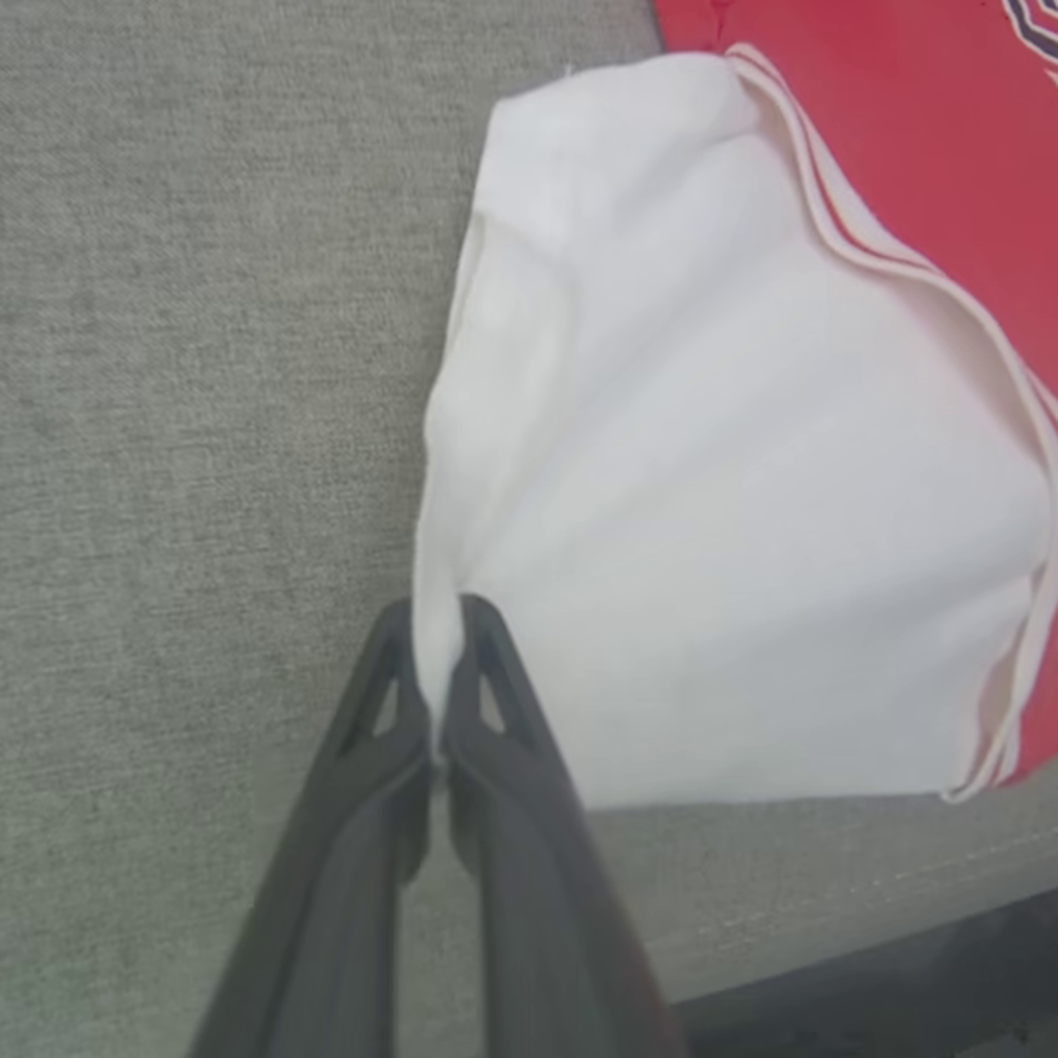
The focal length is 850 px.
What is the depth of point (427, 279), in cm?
16.7
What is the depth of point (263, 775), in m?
0.154
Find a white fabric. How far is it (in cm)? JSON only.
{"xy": [732, 497], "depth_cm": 16.6}
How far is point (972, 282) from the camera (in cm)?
19.3
